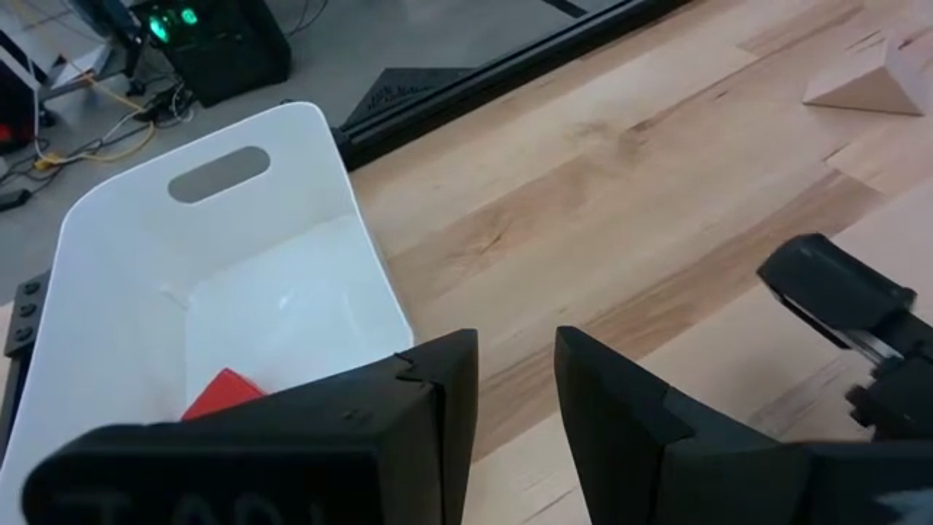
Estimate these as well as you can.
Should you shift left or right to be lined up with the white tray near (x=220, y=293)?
left

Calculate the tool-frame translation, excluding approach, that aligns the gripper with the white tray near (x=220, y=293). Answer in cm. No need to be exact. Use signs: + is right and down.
-17, +6

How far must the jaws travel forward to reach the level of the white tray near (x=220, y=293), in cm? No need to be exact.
17

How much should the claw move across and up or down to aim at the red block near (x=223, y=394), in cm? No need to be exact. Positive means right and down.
-13, +8

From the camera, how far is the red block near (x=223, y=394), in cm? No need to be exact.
22

